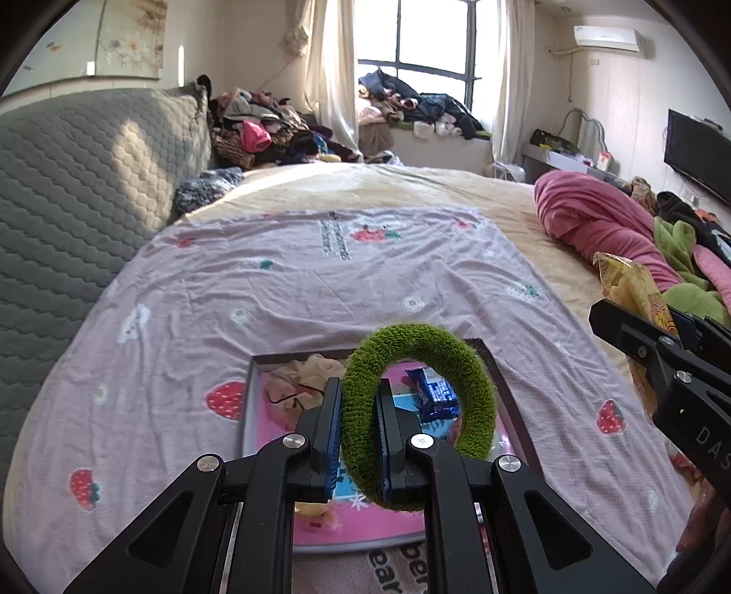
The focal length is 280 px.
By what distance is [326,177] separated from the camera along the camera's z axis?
1107mm

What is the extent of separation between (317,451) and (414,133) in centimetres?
274.2

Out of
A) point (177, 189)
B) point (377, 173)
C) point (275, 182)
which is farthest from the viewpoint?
point (377, 173)

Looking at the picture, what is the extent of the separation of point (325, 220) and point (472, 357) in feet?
2.083

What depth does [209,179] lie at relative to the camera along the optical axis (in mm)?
960

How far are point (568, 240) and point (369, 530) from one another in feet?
2.905

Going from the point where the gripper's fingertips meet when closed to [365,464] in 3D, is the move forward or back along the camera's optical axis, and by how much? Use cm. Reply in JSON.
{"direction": "back", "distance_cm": 3.7}

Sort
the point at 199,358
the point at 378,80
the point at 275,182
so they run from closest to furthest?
the point at 199,358
the point at 275,182
the point at 378,80

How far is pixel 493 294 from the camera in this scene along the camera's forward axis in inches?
18.62

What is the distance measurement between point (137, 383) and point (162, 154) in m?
0.934

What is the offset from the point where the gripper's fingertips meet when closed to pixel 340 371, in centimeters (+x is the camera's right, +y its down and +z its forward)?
(-2.2, 2.8, 17.0)

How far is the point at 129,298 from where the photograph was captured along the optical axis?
41.9 centimetres

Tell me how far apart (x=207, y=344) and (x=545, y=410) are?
0.478 m

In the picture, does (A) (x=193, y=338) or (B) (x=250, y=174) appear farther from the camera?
(B) (x=250, y=174)

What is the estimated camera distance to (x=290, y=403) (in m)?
0.275

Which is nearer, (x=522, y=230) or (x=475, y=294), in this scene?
(x=475, y=294)

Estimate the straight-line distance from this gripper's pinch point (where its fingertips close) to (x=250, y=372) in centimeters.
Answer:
22.6

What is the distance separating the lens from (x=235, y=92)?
1.245 metres

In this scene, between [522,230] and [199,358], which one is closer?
[199,358]

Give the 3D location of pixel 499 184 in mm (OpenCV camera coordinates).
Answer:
(727, -677, 1244)

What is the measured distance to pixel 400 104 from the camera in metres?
2.069

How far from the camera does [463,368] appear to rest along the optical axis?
12.0 cm

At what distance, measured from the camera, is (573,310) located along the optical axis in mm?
465

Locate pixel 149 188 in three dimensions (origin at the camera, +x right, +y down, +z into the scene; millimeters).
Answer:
(-716, -422, 687)

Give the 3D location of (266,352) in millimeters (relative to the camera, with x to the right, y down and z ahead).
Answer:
(-128, 52, 363)

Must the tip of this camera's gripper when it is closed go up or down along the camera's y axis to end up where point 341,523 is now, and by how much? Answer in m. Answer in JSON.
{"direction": "down", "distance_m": 0.162}

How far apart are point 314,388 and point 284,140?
5.238 ft
